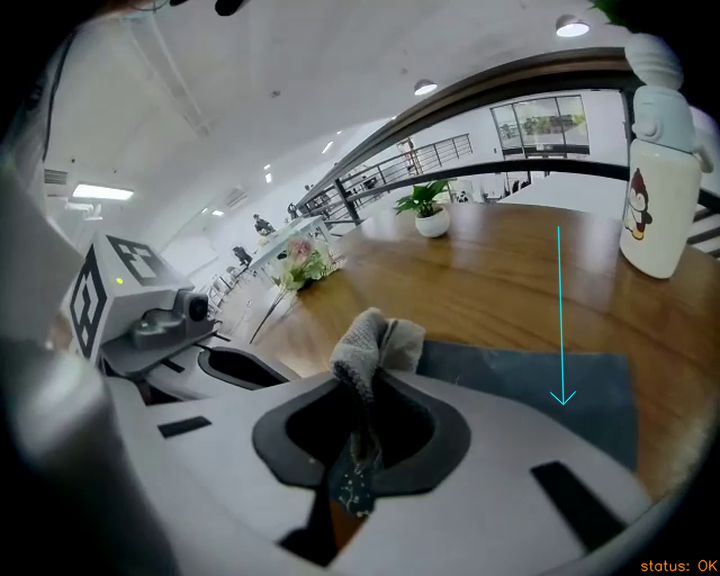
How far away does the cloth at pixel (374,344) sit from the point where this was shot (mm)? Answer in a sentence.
It's 102 mm away.
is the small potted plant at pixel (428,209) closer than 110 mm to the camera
no
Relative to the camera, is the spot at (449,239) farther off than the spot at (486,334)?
yes
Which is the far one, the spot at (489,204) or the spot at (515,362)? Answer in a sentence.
The spot at (489,204), it's more distant.
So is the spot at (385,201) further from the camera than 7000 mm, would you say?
no
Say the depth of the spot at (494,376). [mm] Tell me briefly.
Depth: 88 mm.
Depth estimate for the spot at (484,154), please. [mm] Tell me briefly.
Somewhere near 3777 mm.
